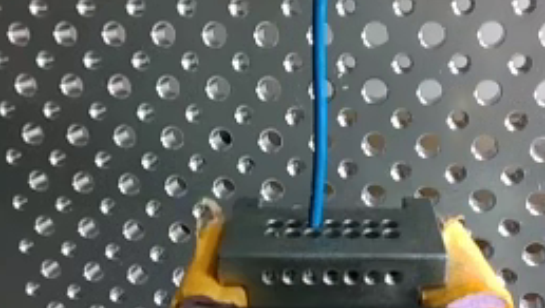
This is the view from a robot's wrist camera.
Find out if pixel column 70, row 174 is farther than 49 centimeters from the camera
no
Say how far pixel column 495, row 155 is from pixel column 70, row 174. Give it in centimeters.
approx. 17.0 centimeters
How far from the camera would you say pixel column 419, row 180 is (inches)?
approx. 9.2 inches
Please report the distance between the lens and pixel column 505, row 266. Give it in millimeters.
approx. 236 millimeters
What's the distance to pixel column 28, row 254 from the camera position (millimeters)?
approx. 286 millimeters
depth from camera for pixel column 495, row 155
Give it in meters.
approx. 0.226 meters
